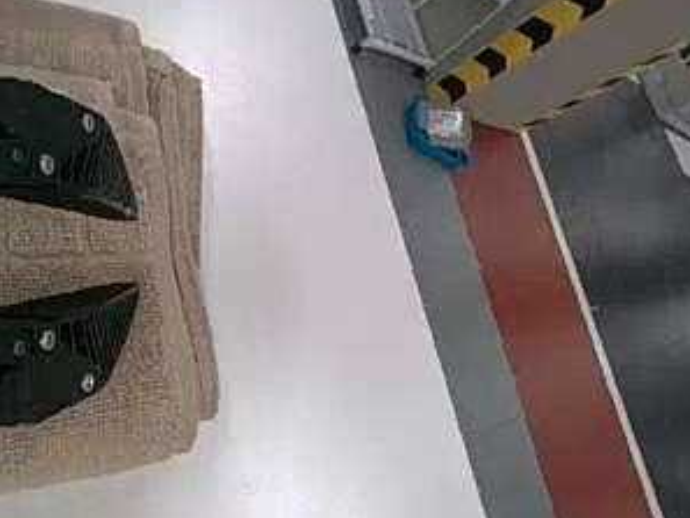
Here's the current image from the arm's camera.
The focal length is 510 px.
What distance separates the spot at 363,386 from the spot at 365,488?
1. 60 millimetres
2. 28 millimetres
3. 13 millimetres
1. 60 millimetres
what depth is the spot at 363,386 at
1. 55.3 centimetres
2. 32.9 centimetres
2. 32.9 centimetres
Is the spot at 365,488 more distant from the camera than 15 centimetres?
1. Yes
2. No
1. Yes
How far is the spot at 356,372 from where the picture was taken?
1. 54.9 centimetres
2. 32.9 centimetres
2. 32.9 centimetres
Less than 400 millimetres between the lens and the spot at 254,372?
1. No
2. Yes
2. Yes
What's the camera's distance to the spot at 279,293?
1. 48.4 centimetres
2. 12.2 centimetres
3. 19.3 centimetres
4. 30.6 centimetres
4. 30.6 centimetres
